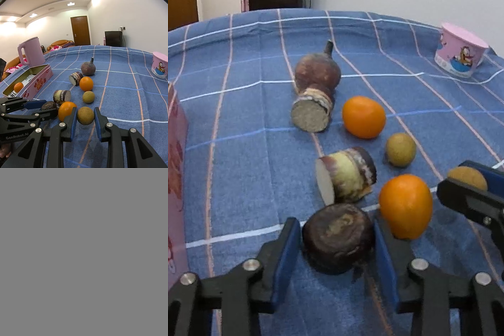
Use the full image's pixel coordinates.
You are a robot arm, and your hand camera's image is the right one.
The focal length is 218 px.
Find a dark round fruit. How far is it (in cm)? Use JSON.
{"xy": [338, 237], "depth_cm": 10.4}
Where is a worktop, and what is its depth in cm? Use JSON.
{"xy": [234, 153], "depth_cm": 16.1}
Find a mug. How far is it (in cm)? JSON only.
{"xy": [461, 50], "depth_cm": 30.1}
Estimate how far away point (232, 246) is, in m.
0.11
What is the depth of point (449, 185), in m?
0.12
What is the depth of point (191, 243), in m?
0.11
